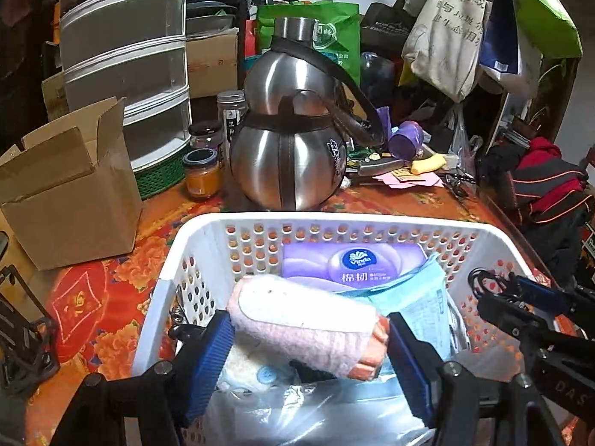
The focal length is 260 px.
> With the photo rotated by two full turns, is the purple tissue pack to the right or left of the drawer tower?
right
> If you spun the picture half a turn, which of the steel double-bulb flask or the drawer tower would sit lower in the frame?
the drawer tower
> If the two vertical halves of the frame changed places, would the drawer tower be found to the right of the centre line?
yes
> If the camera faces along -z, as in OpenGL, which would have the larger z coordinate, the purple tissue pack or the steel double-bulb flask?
the purple tissue pack
